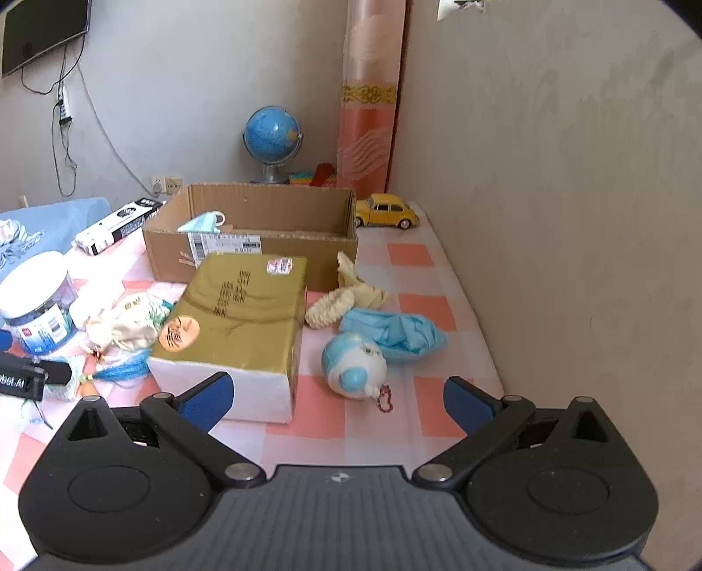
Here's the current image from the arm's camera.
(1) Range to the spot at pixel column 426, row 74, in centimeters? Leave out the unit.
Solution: 51.7
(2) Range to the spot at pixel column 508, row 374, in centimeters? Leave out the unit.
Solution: 25.4
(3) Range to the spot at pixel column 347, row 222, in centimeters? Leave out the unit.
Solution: 40.1
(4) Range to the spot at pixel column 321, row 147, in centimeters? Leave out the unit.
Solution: 120.4
